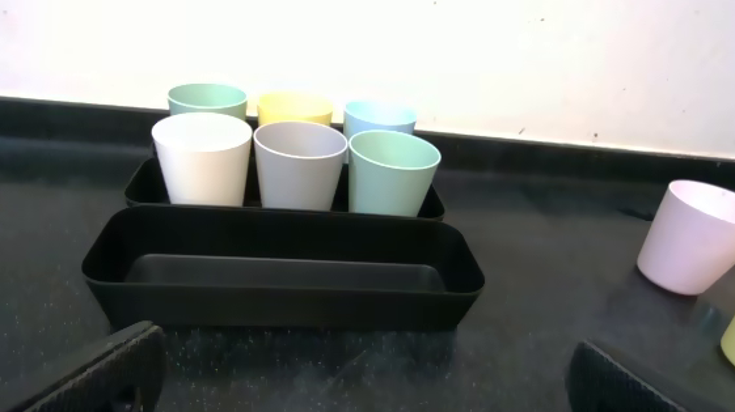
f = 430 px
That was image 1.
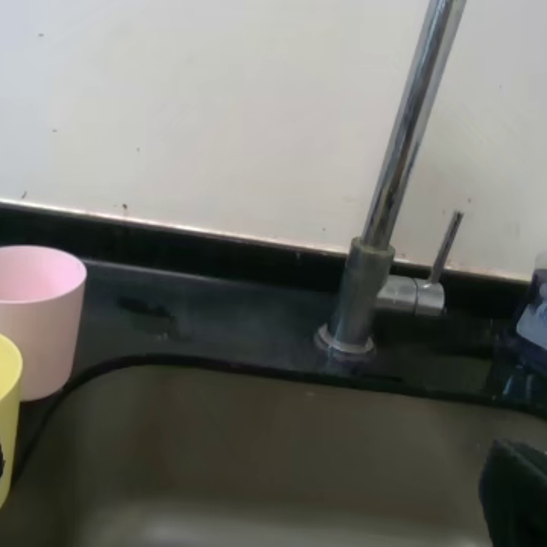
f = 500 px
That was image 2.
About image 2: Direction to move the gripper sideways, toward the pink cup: left.
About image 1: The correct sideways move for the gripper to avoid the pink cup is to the left.
